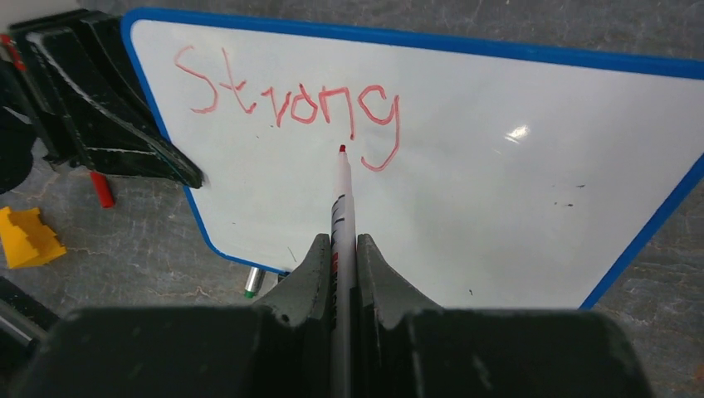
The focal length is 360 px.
So which is further, the surface at x=198, y=167 or the surface at x=587, y=83?
The surface at x=198, y=167
Which of the surface at x=469, y=64 and the surface at x=282, y=83 is at the greater distance from the camera?
The surface at x=282, y=83
Is the surface at x=461, y=184 set back farther from the camera than the surface at x=354, y=35? (Y/N)
Y
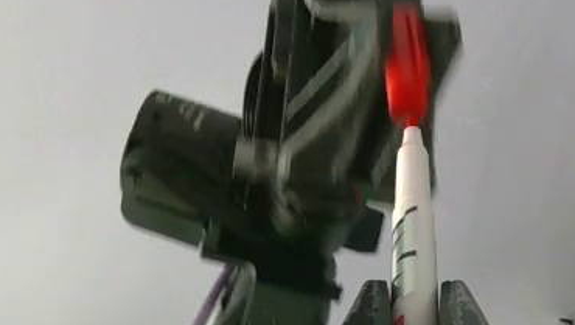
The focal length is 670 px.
So which is further, the surface at x=258, y=16 or the surface at x=367, y=14?
The surface at x=258, y=16
Which of the surface at x=510, y=215 and the surface at x=149, y=140 is at the greater distance from the camera?
The surface at x=510, y=215
Is the surface at x=87, y=216 set back farther from the camera than the surface at x=308, y=216? (Y/N)
Y
